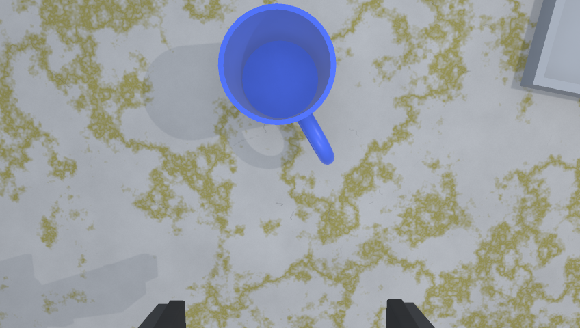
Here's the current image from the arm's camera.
Q: How far off is the mug near 280,69 from whoever took this picture (meters)? Tell me briefly.
A: The mug near 280,69 sits 0.277 meters from the camera.
Q: how far the mug near 280,69 from the spot at pixel 462,236
Give it in meters. Answer in a sentence.
A: The segment joining the mug near 280,69 and the spot at pixel 462,236 has a length of 0.207 meters.
Q: Where along the depth axis is the spot at pixel 480,85, counting from the camera (meters)? Answer in a sentence.
A: Measured from the camera, the spot at pixel 480,85 is 0.284 meters away.
Q: Report the point-to-point distance between the spot at pixel 247,285 and the spot at pixel 413,292. Give it in meters. Answer in a sentence.
A: The distance separating the spot at pixel 247,285 and the spot at pixel 413,292 is roughly 0.144 meters.
Q: I want to know how far the spot at pixel 462,236 is from the camera. Give it in meters. Answer in a sentence.
A: The distance between the lens and the spot at pixel 462,236 is 0.301 meters.
